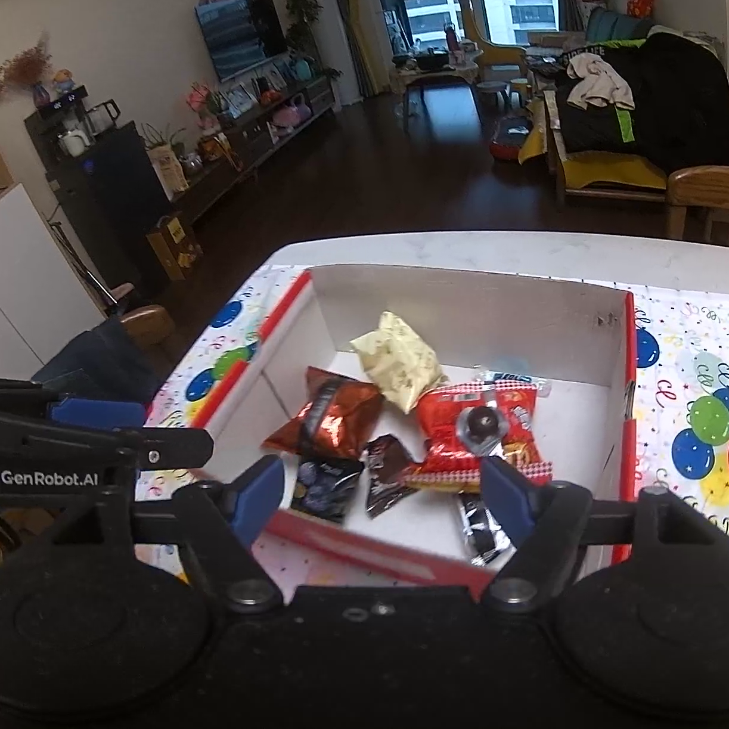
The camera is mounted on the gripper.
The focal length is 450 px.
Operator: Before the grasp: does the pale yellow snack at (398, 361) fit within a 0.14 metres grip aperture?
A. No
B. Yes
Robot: B. Yes
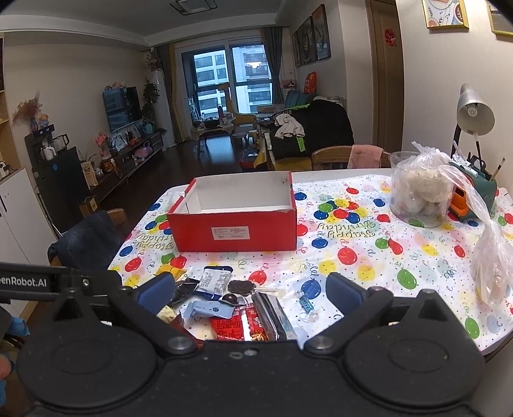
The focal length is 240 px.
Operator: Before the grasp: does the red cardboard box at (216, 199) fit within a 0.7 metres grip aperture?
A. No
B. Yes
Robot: B. Yes
